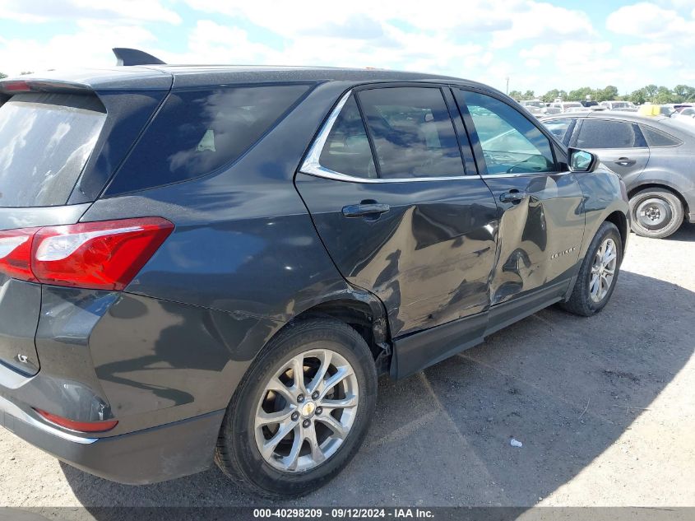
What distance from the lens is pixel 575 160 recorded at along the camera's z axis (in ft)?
13.8

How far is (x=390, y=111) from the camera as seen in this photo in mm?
2893

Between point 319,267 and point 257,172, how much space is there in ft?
1.51

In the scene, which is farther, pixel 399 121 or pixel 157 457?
pixel 399 121

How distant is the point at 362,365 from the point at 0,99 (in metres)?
2.04

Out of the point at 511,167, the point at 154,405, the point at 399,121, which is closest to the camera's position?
the point at 154,405

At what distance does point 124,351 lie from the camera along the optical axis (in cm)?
189

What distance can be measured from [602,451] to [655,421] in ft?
1.74

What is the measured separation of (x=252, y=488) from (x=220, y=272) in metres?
1.00

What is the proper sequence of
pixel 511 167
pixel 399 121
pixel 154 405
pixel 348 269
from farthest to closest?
pixel 511 167
pixel 399 121
pixel 348 269
pixel 154 405

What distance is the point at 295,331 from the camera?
2338 mm

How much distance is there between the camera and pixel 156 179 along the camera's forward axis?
2.03 m

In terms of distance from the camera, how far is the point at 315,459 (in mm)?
2604

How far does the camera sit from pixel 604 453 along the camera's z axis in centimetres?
296

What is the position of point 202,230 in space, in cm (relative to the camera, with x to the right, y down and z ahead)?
(-52, -11, 203)

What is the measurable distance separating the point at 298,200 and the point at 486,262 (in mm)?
1397

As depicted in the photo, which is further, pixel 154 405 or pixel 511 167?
pixel 511 167

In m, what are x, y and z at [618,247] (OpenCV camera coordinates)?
(2.35, -0.11, 4.93)

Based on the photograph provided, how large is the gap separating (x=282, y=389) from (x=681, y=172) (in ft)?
22.8

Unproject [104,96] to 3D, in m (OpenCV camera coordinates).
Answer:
(-0.87, -0.59, 2.04)

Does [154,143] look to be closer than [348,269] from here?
Yes

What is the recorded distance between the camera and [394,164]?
282cm

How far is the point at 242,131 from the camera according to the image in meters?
2.28
